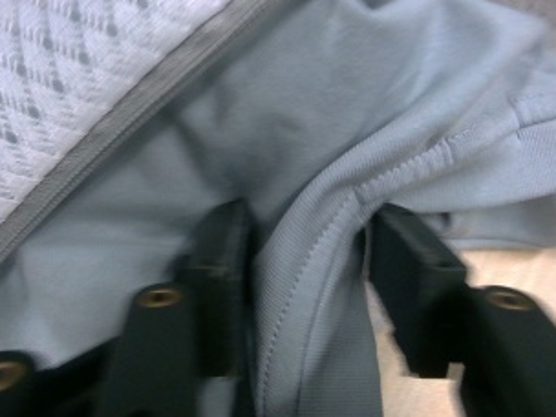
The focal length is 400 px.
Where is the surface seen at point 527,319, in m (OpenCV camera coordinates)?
(0.040, 0.018, 0.063)

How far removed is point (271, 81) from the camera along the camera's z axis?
8.9cm

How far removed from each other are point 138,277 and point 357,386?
5.6 centimetres

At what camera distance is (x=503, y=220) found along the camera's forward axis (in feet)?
0.352

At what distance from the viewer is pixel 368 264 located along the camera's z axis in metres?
0.096

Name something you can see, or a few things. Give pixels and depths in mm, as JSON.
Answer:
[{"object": "blue shirt", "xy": [399, 117], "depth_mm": 91}]

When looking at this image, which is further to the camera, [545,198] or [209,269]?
[545,198]

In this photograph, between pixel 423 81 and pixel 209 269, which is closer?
pixel 209 269

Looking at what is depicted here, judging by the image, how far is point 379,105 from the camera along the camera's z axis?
0.304ft

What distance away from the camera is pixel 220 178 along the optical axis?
97 millimetres

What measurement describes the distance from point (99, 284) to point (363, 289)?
0.207 ft

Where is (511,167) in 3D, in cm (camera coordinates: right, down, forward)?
(5.4, -1.0, 9.2)

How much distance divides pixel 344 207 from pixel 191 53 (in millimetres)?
48

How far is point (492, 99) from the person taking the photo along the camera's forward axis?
0.092 metres

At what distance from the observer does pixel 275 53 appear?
8.8cm

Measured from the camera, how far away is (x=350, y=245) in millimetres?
92

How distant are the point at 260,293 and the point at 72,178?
5.4 centimetres
